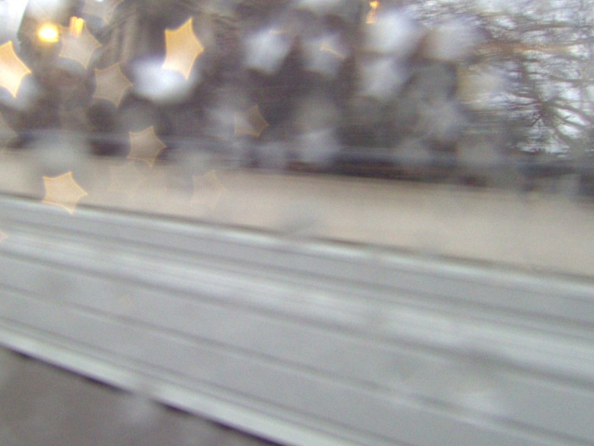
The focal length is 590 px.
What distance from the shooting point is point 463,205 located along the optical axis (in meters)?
9.04

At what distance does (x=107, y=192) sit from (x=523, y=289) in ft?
35.7

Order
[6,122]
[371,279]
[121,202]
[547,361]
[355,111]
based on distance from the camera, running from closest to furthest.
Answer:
[547,361], [371,279], [355,111], [121,202], [6,122]

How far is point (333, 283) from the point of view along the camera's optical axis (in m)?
2.28

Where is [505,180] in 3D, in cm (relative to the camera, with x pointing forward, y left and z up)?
(889, -286, 54)

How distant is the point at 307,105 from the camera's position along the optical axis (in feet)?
7.62

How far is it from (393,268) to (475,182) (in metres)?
7.85

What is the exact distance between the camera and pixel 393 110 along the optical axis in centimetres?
236

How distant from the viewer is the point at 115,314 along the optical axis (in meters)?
2.63

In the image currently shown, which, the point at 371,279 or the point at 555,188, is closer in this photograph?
the point at 371,279

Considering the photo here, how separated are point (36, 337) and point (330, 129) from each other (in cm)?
174

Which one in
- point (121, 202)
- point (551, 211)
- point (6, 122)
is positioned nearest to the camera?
point (551, 211)

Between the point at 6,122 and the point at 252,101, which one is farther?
the point at 6,122

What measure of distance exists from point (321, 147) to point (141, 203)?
9.54 meters

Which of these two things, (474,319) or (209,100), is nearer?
(474,319)

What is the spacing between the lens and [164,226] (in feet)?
8.46

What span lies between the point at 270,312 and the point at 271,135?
732 millimetres

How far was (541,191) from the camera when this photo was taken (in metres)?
10.3

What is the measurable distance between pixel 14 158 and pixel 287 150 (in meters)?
12.4

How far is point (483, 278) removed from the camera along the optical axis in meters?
2.09

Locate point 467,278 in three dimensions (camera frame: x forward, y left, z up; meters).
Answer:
(2.10, -0.57, -0.19)

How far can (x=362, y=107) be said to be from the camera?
2.29 meters

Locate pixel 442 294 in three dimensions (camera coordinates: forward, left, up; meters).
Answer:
(2.11, -0.49, -0.24)
